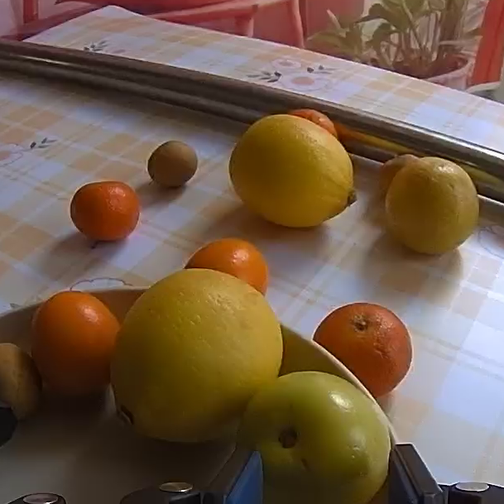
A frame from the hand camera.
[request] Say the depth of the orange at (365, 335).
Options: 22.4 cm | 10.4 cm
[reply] 22.4 cm
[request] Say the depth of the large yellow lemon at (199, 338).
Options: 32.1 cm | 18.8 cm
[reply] 18.8 cm
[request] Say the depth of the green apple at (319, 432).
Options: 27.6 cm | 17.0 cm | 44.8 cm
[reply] 17.0 cm
